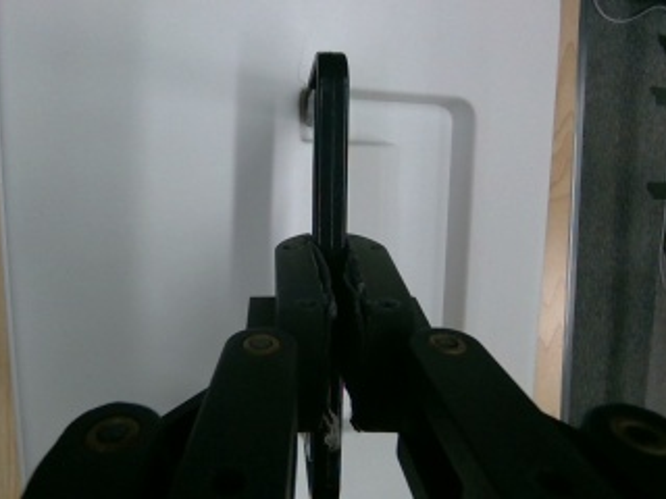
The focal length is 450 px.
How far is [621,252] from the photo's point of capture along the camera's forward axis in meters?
1.303

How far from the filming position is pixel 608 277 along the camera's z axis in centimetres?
129.4

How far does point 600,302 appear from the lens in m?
1.291

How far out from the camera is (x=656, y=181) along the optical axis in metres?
1.331

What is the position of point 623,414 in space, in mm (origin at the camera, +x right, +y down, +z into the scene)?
(39, 22, 65)

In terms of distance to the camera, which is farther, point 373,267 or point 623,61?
point 623,61

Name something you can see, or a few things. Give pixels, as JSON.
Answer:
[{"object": "lid", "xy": [150, 208]}]

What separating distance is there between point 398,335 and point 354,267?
2.1cm

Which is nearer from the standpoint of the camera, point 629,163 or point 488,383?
point 488,383

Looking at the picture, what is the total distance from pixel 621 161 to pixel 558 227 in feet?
3.543

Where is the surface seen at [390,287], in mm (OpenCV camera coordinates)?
(11, 7, 89)

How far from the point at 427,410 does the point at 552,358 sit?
38.2cm

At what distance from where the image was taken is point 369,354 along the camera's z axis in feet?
0.264

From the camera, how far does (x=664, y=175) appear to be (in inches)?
52.73

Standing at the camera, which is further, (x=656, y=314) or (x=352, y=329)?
(x=656, y=314)

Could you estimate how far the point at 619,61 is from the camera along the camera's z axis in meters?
1.249

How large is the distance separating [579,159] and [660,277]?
44.7cm

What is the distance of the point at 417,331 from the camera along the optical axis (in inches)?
3.12
